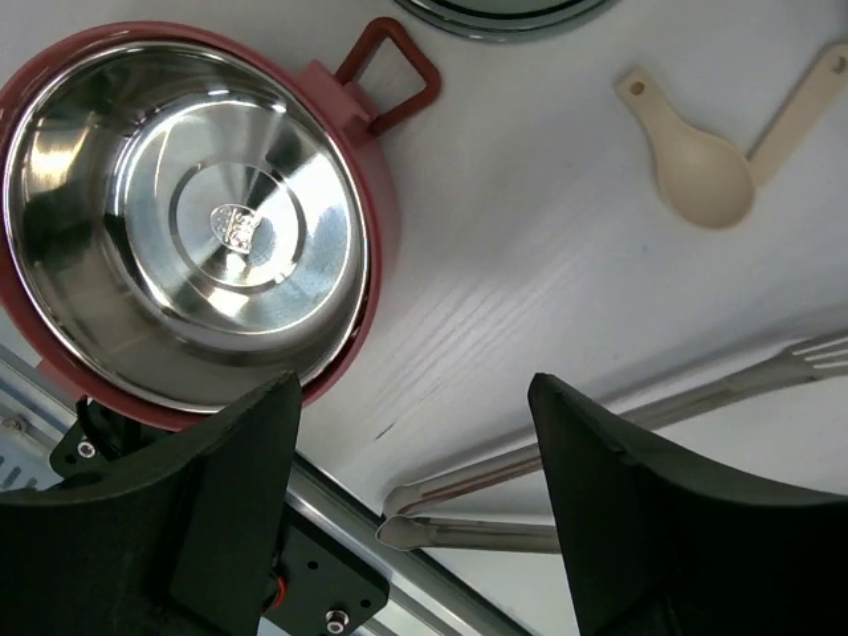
Question: How far to go forward till I'm level with the grey speckled plate located at <493, 20> in mm? Use a full sentence.
Answer: Only counting the approach direction, the grey speckled plate located at <493, 20> is forward of the fingertip plane by 135 millimeters.

Question: How far to go forward till I'm level with the red handle located at <384, 27> in mm? Use a full sentence.
Answer: Only counting the approach direction, the red handle located at <384, 27> is forward of the fingertip plane by 142 millimeters.

Question: Which way, and how far, should the hand shift sideways to be centered on the grey speckled plate located at <493, 20> in mm? Use a full sentence.
Answer: The horizontal offset in the image from the tool tip to the grey speckled plate located at <493, 20> is 27 millimeters right.

Question: Is the red handle located at <384, 27> on the gripper's right or left side? Use a full sentence.
Answer: The lateral correction needed for the red handle located at <384, 27> is to the left.

